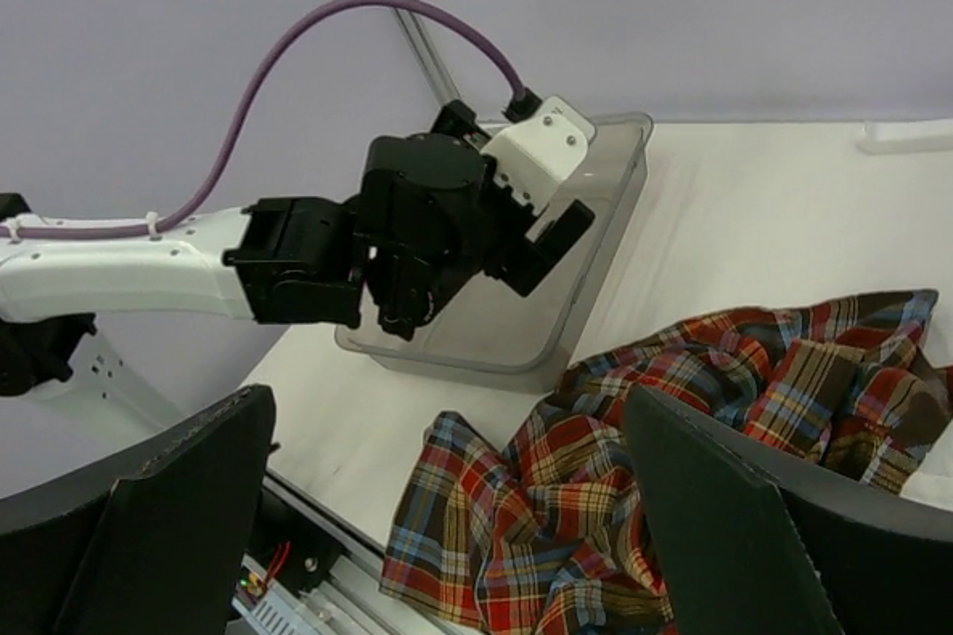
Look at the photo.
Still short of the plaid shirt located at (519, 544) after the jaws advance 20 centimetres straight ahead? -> nope
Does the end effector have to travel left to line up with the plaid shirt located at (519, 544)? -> nope
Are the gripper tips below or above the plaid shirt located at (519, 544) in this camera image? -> above
